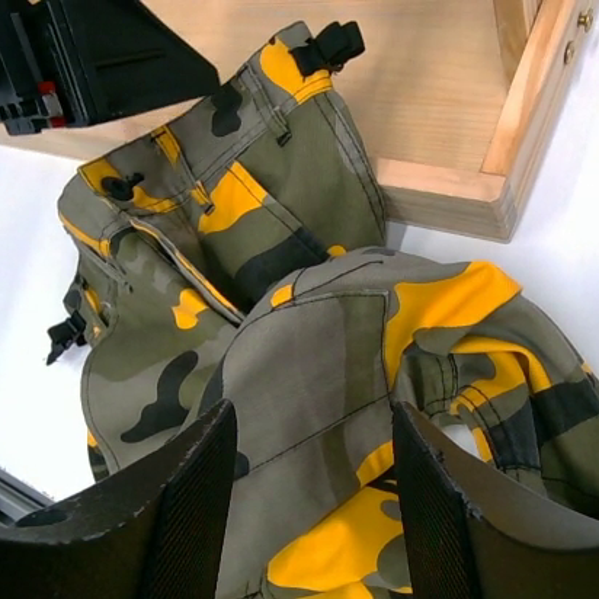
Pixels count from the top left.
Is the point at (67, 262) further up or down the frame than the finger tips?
up
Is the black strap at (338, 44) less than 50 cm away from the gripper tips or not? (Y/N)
Y
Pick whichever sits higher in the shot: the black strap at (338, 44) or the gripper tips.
the black strap at (338, 44)
